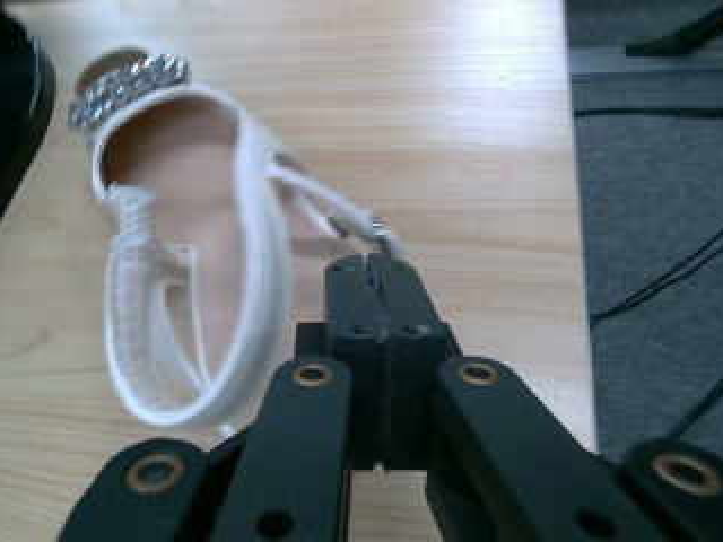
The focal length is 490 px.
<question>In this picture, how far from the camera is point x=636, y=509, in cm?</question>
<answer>Roughly 5.1 cm from the viewpoint.</answer>
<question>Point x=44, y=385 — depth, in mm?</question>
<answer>Somewhere near 191 mm.</answer>
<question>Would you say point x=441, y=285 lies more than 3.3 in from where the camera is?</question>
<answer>yep</answer>
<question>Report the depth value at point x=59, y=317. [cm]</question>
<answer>That's 20.5 cm.</answer>
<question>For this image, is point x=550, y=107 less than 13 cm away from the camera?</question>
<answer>nope</answer>
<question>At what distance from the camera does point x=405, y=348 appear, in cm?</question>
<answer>Approximately 8.1 cm.</answer>
